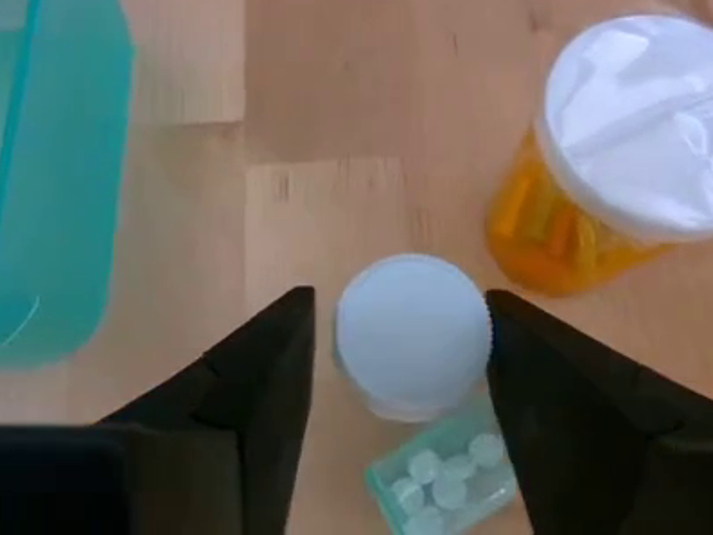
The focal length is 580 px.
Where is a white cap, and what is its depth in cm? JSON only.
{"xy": [412, 318], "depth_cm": 9.8}
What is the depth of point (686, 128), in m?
0.10
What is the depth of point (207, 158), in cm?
17.6
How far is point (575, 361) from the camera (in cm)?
7.2
